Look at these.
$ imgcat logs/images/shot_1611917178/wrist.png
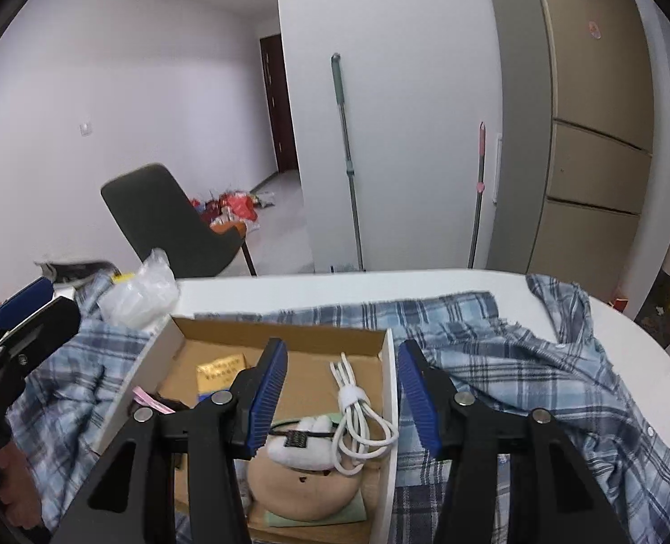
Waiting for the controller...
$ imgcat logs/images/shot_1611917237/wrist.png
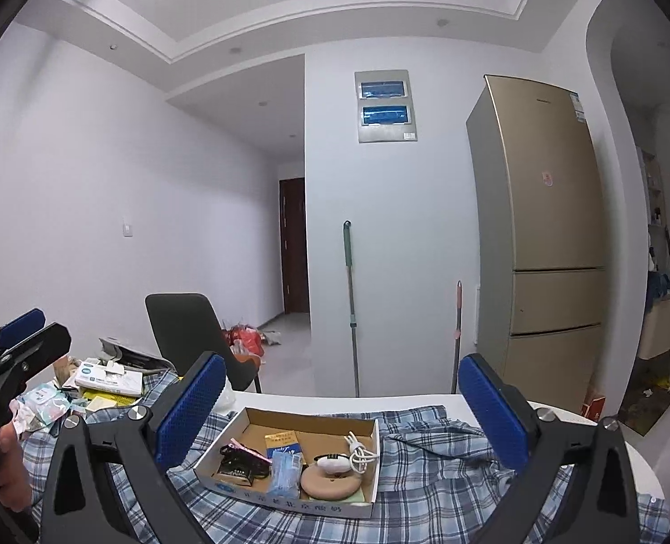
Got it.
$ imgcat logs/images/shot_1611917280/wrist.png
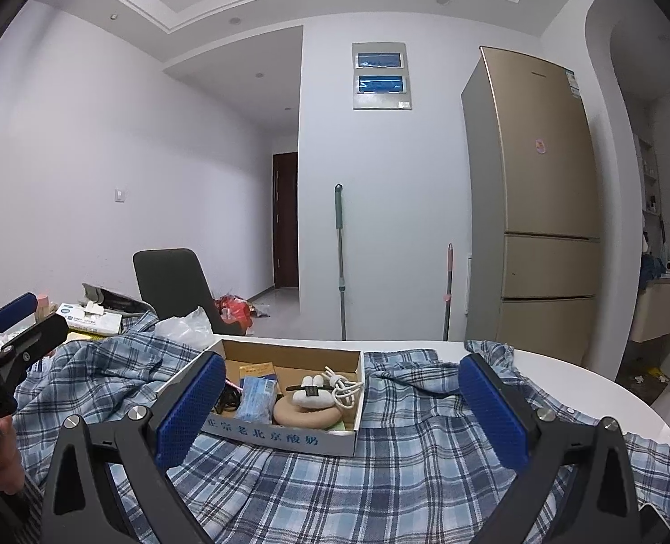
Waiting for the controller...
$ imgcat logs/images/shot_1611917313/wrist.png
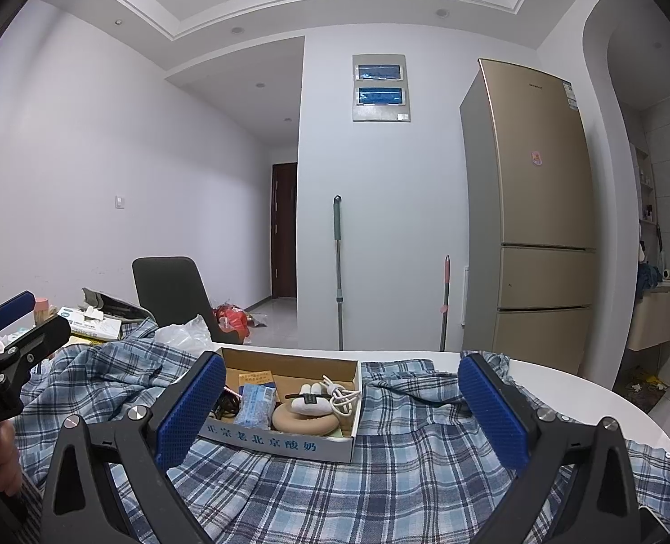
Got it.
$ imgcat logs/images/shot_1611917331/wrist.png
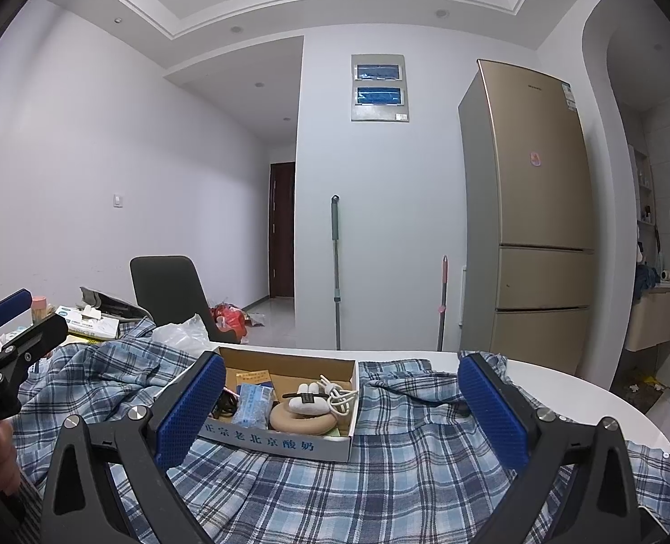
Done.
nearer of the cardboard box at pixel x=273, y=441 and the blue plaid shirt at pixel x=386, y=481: The blue plaid shirt
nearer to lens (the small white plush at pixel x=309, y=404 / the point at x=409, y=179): The small white plush at pixel x=309, y=404
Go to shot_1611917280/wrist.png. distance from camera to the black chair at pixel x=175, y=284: 988 mm
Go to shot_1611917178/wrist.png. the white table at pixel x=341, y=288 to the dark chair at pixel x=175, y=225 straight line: 759 mm
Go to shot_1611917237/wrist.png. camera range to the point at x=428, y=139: 1360 mm
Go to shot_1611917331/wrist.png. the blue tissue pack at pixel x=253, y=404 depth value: 287 mm
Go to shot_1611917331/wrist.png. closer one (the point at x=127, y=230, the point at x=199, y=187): The point at x=127, y=230
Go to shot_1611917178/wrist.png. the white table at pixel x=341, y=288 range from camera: 368 mm
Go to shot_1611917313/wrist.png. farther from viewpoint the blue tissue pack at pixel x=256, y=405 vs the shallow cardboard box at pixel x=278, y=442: The blue tissue pack
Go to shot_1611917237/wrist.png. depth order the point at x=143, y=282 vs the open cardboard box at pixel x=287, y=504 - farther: The point at x=143, y=282
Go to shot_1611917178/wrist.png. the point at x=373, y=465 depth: 172 mm
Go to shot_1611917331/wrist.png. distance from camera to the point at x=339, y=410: 305 mm
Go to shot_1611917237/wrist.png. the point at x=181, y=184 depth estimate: 2118 mm
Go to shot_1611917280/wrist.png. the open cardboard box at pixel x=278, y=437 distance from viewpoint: 242 mm
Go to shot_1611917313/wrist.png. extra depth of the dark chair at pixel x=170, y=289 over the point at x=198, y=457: 758 mm
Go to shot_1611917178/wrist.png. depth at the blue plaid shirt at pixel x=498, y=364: 202 mm
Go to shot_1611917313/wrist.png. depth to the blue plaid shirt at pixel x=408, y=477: 212 mm
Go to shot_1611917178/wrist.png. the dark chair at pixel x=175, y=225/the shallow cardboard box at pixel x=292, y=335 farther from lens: The dark chair
